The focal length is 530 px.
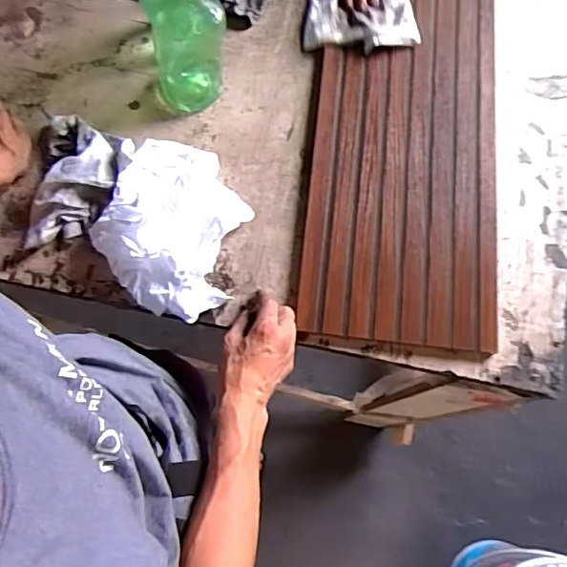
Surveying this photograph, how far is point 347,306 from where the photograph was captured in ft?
2.157

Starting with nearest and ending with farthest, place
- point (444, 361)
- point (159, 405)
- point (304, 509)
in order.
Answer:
point (159, 405) → point (444, 361) → point (304, 509)

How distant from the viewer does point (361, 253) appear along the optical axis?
0.681m

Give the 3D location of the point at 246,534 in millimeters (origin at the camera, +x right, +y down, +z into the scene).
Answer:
(-33, 223, 476)

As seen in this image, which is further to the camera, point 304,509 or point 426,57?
point 304,509

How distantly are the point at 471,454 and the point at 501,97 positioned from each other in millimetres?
987

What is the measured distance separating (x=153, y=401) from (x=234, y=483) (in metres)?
0.122

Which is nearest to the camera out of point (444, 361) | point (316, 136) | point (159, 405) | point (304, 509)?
point (159, 405)

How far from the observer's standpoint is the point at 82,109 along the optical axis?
2.446ft

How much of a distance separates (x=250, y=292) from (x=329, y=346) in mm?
120

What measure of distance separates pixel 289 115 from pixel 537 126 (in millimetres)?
352

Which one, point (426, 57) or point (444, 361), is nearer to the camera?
point (444, 361)

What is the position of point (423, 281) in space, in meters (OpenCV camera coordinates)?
(0.175, -0.003, 0.669)

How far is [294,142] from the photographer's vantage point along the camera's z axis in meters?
0.736

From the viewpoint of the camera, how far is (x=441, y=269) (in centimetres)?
67.5

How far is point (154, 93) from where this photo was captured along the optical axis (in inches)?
29.36

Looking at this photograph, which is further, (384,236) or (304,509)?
(304,509)

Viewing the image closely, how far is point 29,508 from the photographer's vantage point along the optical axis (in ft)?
0.760

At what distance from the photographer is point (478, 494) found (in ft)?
4.539

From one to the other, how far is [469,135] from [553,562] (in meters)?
0.861

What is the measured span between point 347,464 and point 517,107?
3.113 ft

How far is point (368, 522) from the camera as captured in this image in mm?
1413

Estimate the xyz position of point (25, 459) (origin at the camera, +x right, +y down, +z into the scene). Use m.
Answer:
(-0.119, 0.081, 0.246)
